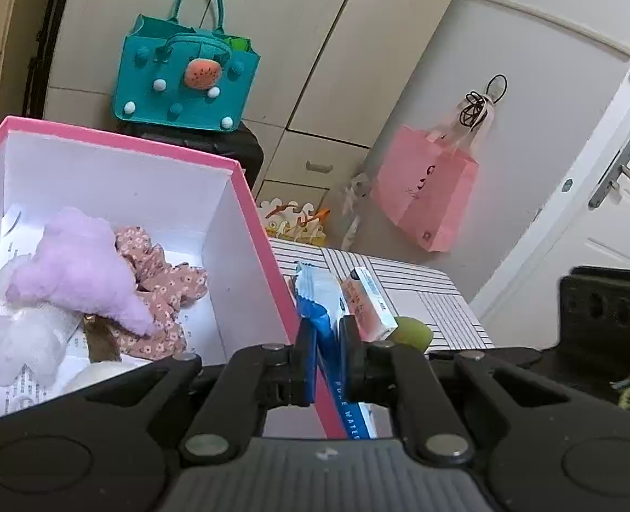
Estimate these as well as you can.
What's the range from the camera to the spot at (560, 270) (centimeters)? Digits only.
102.9

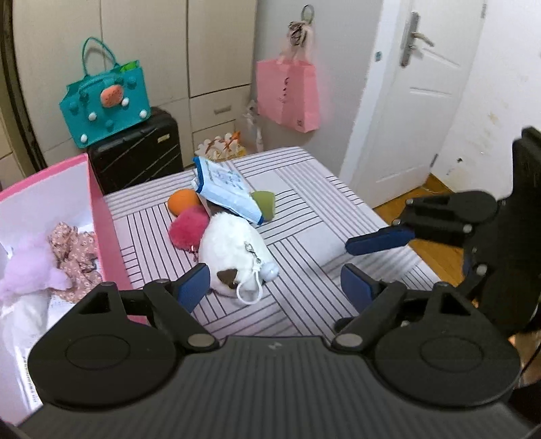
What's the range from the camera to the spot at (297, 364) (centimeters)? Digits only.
4.8

